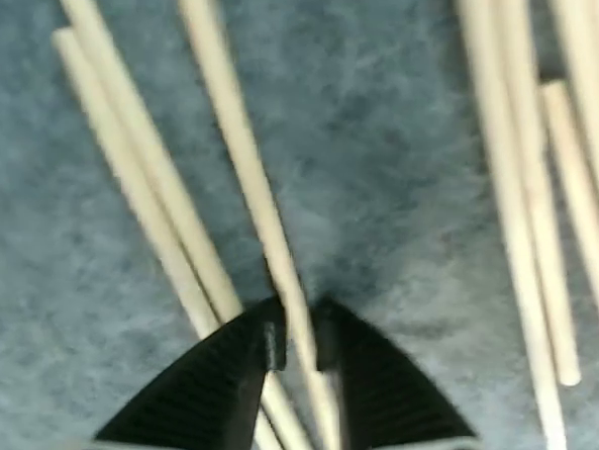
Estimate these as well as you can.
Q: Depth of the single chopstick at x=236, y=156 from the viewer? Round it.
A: 10 cm
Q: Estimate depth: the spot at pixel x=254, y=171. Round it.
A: 10 cm
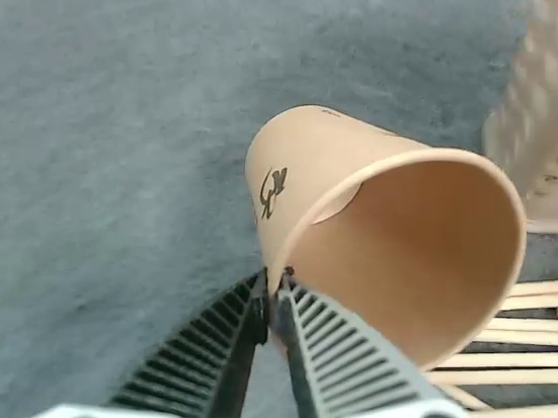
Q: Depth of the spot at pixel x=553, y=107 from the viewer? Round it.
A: 16 cm
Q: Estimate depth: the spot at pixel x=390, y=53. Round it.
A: 28 cm
